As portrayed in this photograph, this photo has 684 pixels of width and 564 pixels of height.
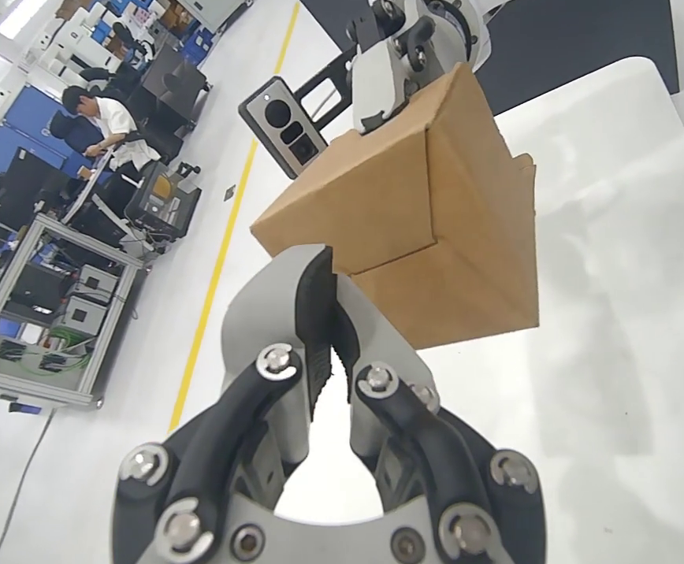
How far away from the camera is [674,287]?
33.1cm

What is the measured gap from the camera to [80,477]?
95.25 inches

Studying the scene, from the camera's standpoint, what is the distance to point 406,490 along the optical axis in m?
0.079

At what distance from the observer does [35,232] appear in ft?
8.446

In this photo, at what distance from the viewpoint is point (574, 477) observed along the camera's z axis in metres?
0.325

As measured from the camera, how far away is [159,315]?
2.627 meters

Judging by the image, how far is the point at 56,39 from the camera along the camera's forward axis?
135.30 inches

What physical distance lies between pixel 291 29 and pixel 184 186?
1.760 metres

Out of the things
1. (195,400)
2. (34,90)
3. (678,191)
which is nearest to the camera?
(678,191)

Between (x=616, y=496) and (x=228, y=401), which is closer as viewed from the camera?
(x=228, y=401)

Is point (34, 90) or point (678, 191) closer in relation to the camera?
point (678, 191)

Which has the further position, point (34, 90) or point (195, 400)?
point (34, 90)

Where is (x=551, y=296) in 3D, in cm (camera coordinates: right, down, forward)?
(21.9, 1.5, 39.9)

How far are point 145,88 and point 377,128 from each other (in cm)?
447.8

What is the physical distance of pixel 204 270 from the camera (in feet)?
8.032

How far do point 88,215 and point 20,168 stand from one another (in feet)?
1.785

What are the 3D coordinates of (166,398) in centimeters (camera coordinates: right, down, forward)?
(-100.6, 67.3, 210.6)

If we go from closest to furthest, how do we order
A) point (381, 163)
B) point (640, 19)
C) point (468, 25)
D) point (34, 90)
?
point (381, 163), point (468, 25), point (640, 19), point (34, 90)

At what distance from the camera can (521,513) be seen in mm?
66

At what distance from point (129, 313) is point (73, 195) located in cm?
102.4

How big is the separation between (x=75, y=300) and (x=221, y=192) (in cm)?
136.8

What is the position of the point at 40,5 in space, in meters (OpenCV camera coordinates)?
(-4.625, -4.261, 5.190)

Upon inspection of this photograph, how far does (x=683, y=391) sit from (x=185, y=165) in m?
3.743
